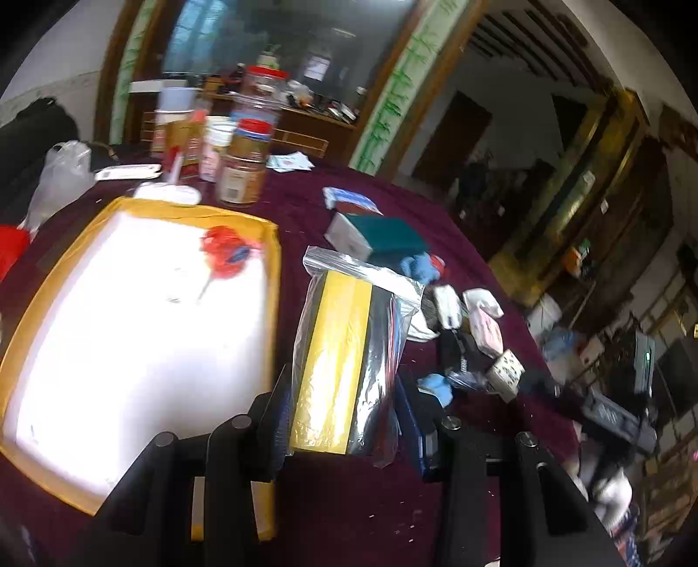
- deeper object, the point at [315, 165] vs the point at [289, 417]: point at [315, 165]
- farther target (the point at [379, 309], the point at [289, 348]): point at [289, 348]
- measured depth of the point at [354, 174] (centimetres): 72.4
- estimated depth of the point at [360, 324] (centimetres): 11.1
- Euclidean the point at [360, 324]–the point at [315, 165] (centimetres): 66.0
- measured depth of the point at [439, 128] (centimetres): 382.6
